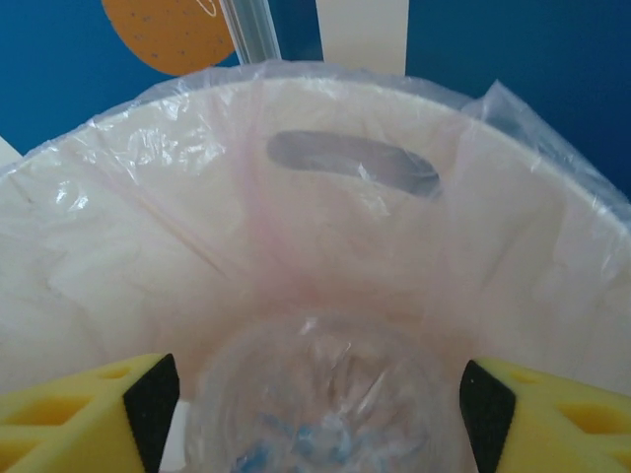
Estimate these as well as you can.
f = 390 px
Could you estimate how far the spot at pixel <77, 263> is from the camera? Measure in metres. Return JSON.
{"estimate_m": 0.182}
If I'm looking through this camera, how far away is the spot at pixel <96, 402>? Measure in metres. Return JSON.
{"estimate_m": 0.068}
Depth to the spot at pixel <444, 36>, please. Measure in metres. Return JSON.
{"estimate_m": 0.211}
depth from camera for the spot at pixel <97, 87>
Measure in metres. Return JSON.
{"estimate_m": 0.390}
Tell me the distance from the viewpoint to the spot at pixel <213, 54>. Measure in metres. Return JSON.
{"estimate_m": 0.432}
how far away is the spot at pixel <19, 427> from the camera in this shot
Measure in metres. Return JSON.
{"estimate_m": 0.060}
